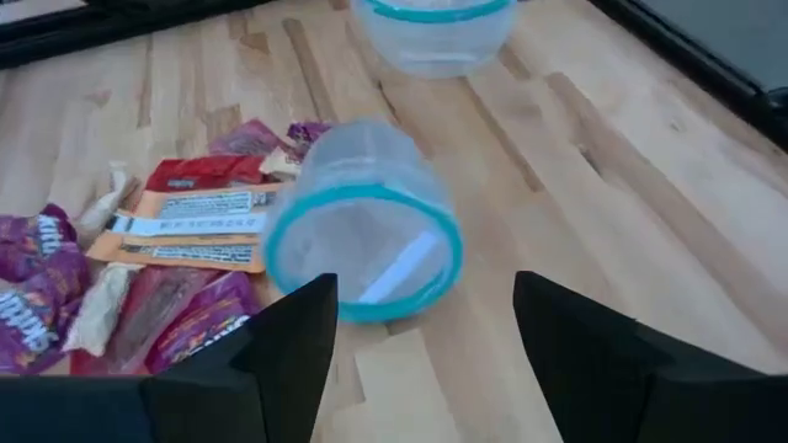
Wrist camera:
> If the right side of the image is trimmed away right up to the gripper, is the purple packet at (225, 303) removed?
no
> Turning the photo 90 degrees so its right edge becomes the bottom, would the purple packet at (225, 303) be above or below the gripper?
above
